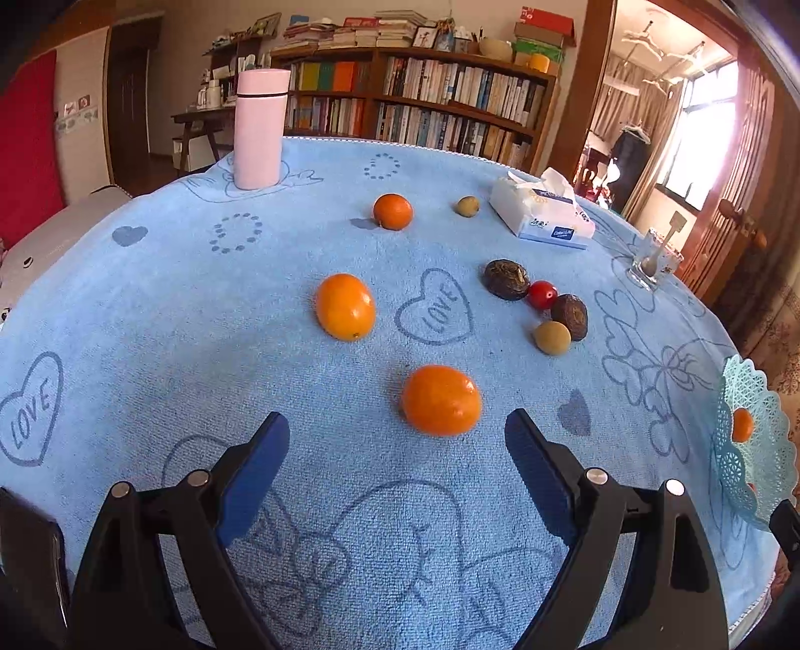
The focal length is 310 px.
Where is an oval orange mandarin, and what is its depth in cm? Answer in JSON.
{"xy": [345, 306], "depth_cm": 17.5}
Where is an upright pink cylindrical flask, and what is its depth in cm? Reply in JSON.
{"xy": [259, 129], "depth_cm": 27.8}
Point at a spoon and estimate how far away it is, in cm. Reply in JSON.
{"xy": [650, 262], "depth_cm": 32.1}
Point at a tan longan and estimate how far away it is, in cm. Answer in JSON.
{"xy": [552, 338], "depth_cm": 20.2}
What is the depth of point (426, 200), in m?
0.355
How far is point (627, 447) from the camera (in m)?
0.162
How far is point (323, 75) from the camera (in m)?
1.253
